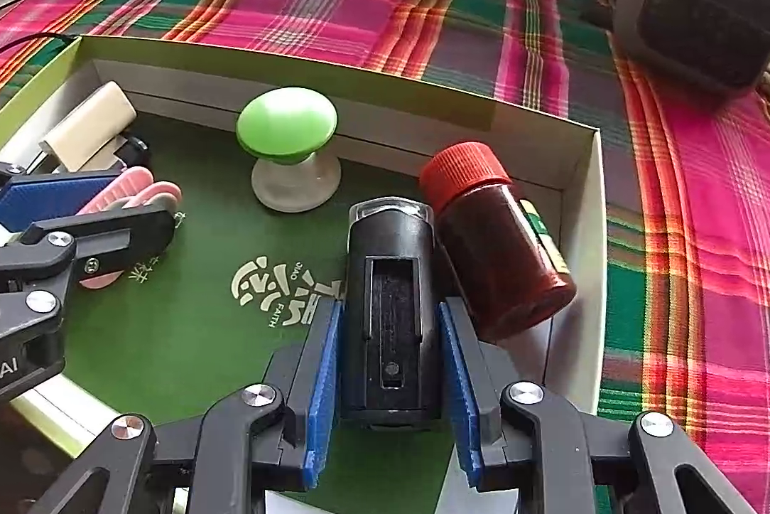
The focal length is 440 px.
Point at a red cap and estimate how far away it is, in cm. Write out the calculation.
Pixel: (466, 168)
Opposite edges: (421, 190), (496, 158)
Size in pixels = sqrt((496 - 421)**2 + (190 - 158)**2) = 82 px
True size ~ 2.6 cm
Distance from the camera = focal length * true size / size in pixels = 440 * 2.6 / 82 = 14.0 cm
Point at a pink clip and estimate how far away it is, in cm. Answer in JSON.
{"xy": [133, 183], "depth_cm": 14.0}
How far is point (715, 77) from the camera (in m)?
0.216
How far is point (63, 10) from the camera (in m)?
0.271
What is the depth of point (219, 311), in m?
0.130
